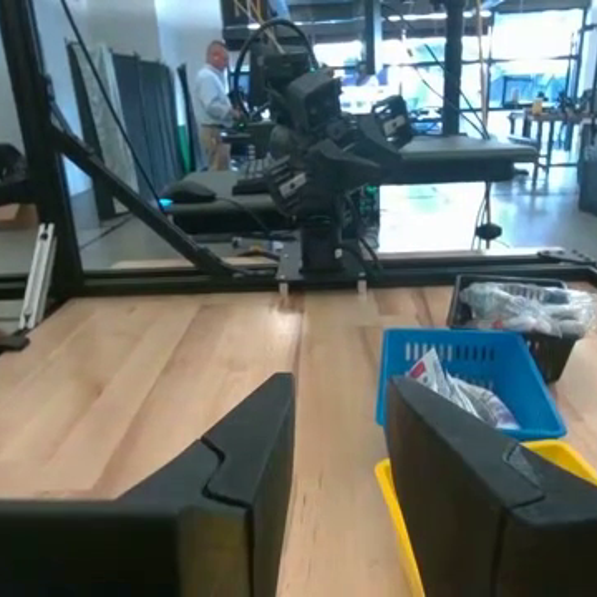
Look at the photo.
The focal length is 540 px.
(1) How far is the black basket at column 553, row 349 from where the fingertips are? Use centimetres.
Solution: 40.6
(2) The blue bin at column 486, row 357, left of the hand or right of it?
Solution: right
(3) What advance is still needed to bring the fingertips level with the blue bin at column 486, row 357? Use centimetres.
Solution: 30.5
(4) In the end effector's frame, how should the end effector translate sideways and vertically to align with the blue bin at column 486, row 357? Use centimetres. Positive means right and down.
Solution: (14.4, 14.3)
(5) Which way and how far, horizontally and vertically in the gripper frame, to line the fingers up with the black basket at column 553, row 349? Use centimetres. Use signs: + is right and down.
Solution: (20.6, 14.3)
